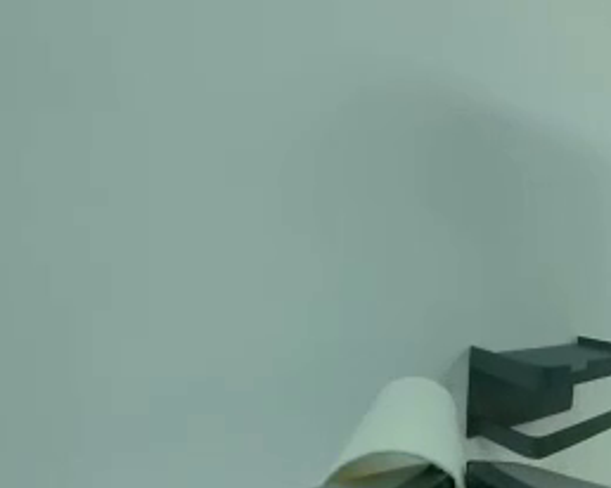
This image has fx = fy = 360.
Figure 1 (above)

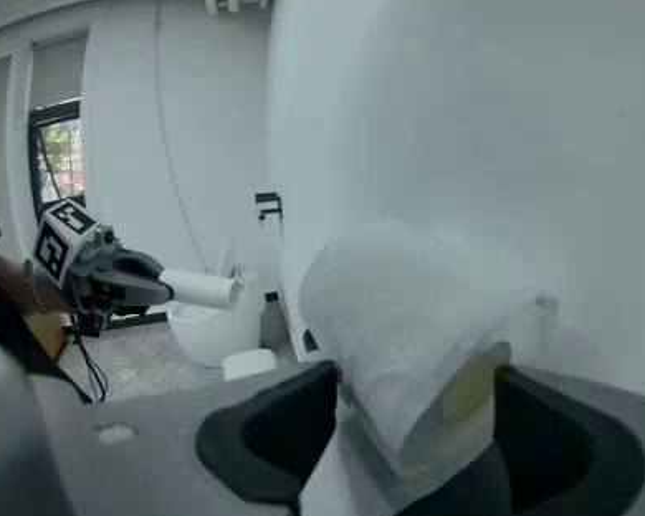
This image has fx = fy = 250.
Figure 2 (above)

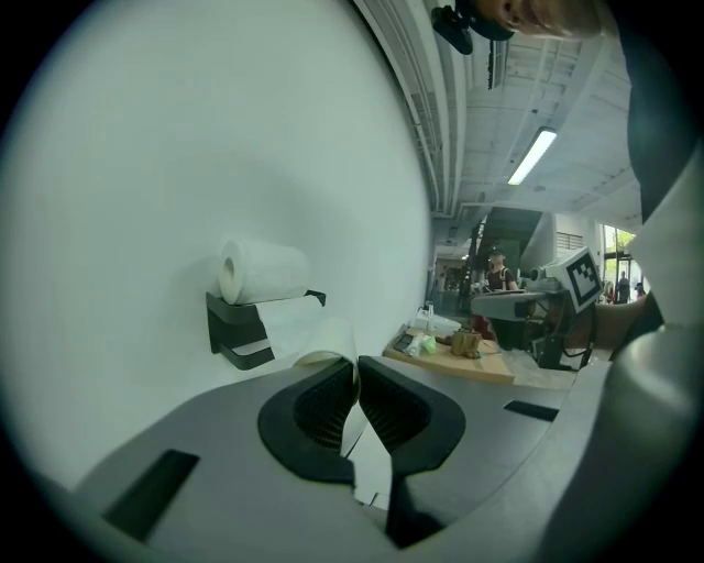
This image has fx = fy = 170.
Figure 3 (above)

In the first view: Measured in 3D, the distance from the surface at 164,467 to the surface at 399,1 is 44.0 cm.
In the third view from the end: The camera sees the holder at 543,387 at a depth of 21.6 cm.
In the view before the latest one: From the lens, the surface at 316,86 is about 39.8 cm away.
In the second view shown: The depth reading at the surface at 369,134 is 23.0 cm.
